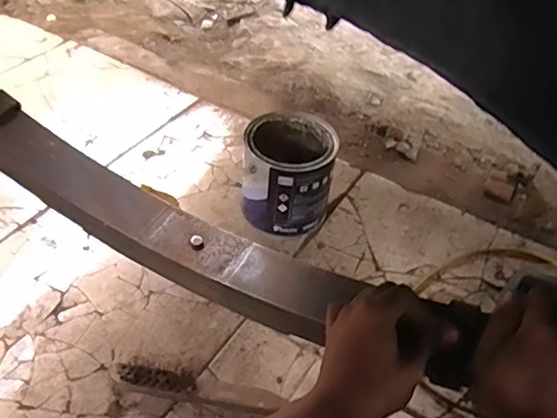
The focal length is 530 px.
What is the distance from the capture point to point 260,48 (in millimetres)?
1256

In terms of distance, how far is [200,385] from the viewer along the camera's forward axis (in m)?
0.679

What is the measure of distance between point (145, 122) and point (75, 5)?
0.503 metres

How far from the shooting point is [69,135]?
3.323 feet

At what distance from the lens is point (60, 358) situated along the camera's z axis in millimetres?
711

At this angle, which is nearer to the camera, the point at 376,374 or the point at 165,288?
the point at 376,374

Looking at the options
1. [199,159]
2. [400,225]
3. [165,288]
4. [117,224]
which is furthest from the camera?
[199,159]

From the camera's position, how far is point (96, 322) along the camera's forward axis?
0.759 meters

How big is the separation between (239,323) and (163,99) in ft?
1.824

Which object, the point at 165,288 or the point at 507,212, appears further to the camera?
the point at 507,212

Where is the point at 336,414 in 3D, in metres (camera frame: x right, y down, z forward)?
(0.040, 0.142, 0.366)

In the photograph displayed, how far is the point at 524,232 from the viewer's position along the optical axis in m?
0.915

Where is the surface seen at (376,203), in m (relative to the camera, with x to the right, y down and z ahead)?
(0.177, -0.009, 0.951)

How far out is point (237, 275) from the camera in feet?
1.726

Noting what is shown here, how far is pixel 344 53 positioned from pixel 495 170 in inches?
19.52

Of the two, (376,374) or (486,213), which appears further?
(486,213)

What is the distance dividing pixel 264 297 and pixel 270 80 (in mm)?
759

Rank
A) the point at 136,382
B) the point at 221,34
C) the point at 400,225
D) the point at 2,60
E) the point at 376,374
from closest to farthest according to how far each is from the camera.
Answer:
the point at 376,374 < the point at 136,382 < the point at 400,225 < the point at 2,60 < the point at 221,34

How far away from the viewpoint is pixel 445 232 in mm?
910

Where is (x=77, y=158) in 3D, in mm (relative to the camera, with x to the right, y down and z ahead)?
(-216, -55, 575)

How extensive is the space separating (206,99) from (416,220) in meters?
0.515

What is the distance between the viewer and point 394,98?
3.847ft

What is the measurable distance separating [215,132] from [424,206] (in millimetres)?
432
